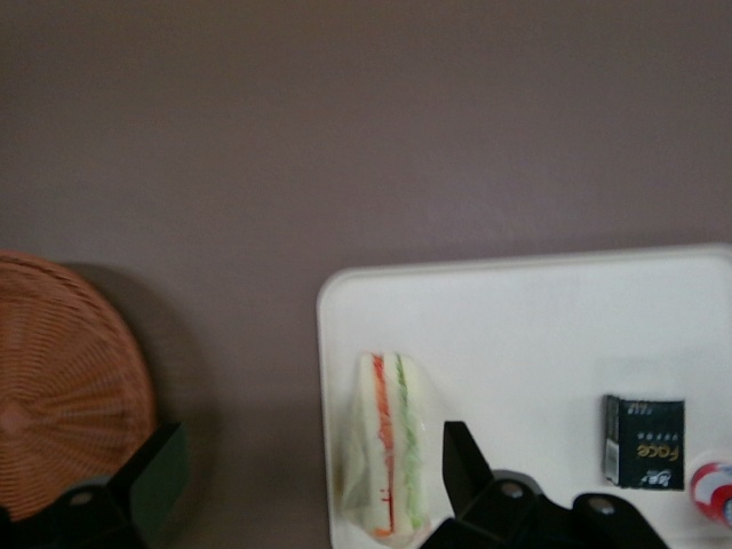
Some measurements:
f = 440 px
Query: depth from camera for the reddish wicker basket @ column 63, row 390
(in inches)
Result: approx. 15.6 in
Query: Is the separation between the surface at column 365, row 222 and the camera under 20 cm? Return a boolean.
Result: false
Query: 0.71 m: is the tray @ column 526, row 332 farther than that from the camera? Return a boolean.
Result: false
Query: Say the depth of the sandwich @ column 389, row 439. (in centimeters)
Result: approx. 36.1 cm
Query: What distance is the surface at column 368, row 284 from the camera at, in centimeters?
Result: approx. 40.2 cm
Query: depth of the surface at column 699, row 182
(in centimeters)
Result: approx. 39.4 cm
